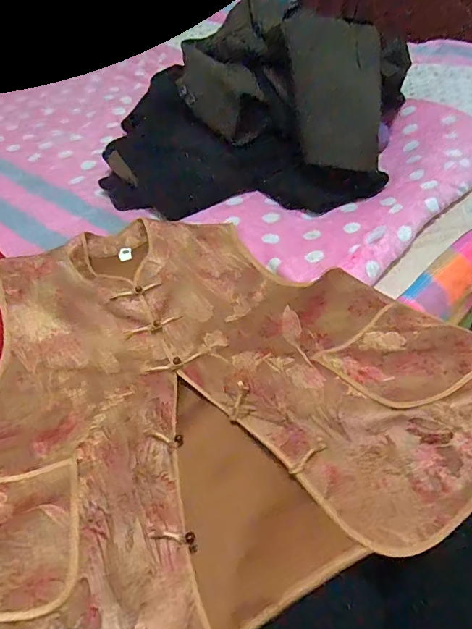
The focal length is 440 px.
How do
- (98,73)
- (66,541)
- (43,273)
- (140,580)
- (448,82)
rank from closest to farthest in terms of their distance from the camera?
(66,541)
(140,580)
(43,273)
(448,82)
(98,73)

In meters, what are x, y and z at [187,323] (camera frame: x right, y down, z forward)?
(-0.065, 0.013, 0.594)

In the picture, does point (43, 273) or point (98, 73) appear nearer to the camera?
point (43, 273)

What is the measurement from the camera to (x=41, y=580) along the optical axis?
0.28 m

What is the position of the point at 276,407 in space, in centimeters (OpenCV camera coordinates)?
(4.1, 9.4, 44.2)

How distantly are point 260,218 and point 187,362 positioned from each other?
35.5 centimetres

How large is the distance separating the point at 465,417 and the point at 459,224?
0.57m

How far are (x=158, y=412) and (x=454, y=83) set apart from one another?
3.281ft

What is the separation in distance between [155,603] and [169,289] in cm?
40.0

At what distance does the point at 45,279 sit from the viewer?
24.08 inches

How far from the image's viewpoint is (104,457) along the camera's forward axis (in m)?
0.38

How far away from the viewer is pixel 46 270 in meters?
0.62

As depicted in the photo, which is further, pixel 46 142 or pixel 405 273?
pixel 46 142

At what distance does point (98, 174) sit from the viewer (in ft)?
3.01

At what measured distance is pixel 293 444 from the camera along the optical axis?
1.450ft

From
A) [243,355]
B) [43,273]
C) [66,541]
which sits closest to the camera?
[66,541]

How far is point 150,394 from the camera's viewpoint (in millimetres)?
476

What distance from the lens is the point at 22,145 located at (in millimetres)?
1054

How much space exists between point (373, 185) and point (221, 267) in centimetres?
33.3

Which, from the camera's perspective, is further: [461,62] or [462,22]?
[462,22]

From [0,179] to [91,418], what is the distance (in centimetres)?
72.2

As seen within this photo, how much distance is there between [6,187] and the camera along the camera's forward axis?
0.90m

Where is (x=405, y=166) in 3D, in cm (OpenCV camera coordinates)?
(34.4, -29.9, 87.6)
